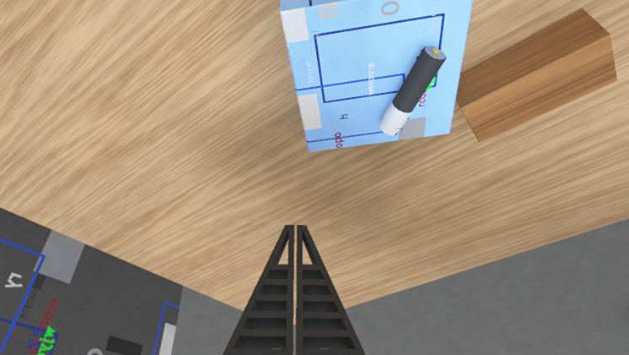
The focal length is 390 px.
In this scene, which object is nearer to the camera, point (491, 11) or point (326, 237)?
point (491, 11)

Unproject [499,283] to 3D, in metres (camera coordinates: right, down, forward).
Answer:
(1.027, 0.591, 2.221)

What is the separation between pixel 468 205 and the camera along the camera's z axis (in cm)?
30.2

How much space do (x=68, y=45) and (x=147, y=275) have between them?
51.3 cm

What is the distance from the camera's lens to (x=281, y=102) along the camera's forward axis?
21.8cm

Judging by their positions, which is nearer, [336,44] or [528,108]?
[336,44]

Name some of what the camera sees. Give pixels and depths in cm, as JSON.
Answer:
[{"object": "block", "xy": [537, 75], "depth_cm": 18.5}, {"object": "battery", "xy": [412, 89], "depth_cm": 17.4}, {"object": "box", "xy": [373, 52], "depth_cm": 17.0}]

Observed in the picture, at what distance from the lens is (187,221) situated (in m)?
0.299

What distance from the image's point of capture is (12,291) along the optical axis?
1.500 ft

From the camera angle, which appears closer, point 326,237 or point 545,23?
point 545,23

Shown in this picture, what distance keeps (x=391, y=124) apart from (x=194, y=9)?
105 mm

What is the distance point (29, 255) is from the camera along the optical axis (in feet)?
1.605

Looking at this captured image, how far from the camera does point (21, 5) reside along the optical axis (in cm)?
16.9

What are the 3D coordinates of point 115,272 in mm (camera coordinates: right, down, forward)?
(-301, 144, 578)

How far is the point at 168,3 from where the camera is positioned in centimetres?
17.2

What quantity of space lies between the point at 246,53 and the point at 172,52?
36mm

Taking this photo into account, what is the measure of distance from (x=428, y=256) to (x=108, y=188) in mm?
271

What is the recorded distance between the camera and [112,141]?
0.764 ft
